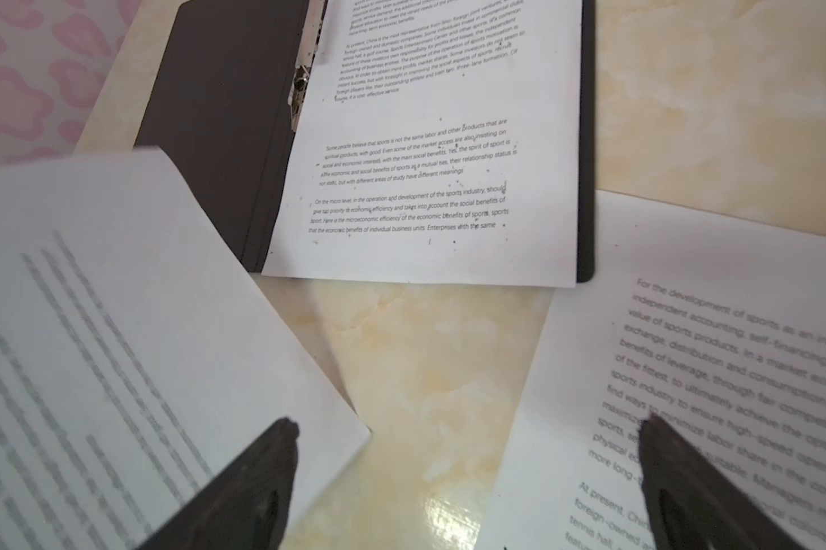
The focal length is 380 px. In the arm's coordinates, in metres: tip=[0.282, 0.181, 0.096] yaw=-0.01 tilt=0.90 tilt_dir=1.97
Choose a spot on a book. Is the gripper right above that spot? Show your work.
Book: at (115, 361)
Where the gripper would land: (549, 406)
Error right in the picture ≈ -0.186 m
Error up in the picture ≈ 0.018 m
Picture right, in the arm's axes = (cos(yaw), sin(yaw)) = (cos(-0.01), sin(-0.01)) = (1.000, -0.010)
Picture up, in the arm's axes = (-sin(yaw), cos(yaw)) = (0.010, 1.000)
Move = error right × picture right + error up × picture up = -0.186 × (1.000, -0.010) + 0.018 × (0.010, 1.000) = (-0.186, 0.020) m
New position = tip + move = (0.282, 0.181) + (-0.186, 0.020) = (0.096, 0.201) m
Distance to move = √((-0.186)² + 0.020²) = 0.187 m
Lined up (within 0.02 m)? 0.187 ≥ 0.02, so no
